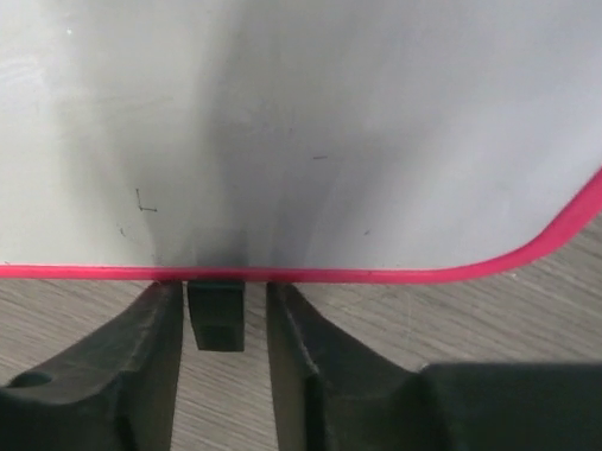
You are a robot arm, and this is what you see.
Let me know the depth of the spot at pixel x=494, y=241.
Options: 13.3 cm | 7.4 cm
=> 13.3 cm
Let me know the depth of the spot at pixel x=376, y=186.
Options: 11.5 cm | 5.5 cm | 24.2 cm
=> 11.5 cm
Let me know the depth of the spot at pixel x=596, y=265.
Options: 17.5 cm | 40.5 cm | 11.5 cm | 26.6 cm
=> 17.5 cm
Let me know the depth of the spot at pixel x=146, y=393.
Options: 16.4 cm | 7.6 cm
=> 7.6 cm
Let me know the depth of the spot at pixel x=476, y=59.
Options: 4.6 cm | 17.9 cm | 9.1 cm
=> 9.1 cm
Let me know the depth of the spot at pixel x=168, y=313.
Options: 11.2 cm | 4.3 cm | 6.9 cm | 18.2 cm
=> 11.2 cm
